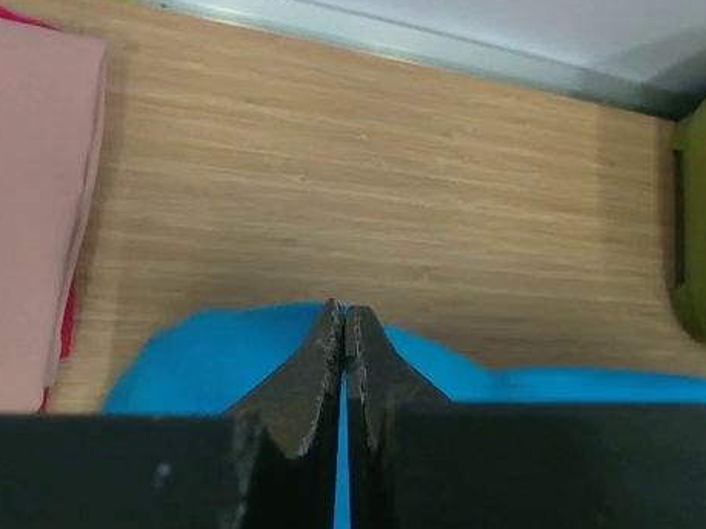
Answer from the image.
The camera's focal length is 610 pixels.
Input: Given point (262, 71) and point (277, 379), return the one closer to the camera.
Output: Point (277, 379)
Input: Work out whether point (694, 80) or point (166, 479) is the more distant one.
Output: Point (694, 80)
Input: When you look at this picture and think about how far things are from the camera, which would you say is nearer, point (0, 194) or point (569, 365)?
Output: Point (0, 194)
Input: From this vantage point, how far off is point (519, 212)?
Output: Approximately 48.3 centimetres
